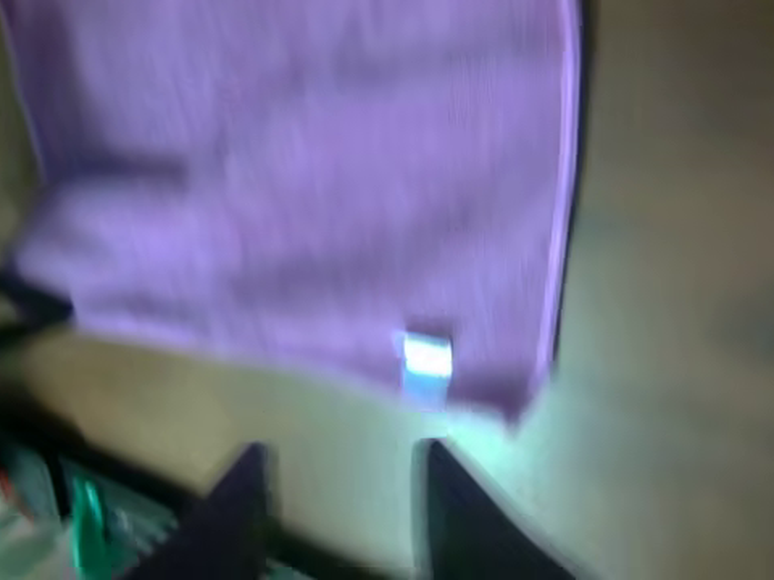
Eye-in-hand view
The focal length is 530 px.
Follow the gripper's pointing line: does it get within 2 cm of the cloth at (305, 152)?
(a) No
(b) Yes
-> (a)
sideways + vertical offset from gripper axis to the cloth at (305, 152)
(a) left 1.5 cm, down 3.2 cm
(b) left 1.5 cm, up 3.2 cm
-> (b)
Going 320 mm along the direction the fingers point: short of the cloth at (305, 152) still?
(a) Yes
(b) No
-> (b)
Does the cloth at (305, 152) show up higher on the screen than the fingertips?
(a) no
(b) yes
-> (b)
